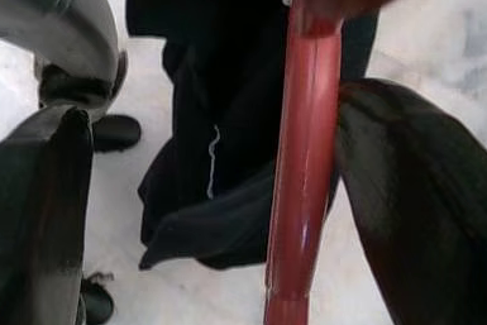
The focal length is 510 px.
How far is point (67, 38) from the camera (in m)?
0.414
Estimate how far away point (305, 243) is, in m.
0.104
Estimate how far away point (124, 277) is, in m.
0.828
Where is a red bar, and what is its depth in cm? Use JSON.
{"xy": [311, 55], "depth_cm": 8.8}
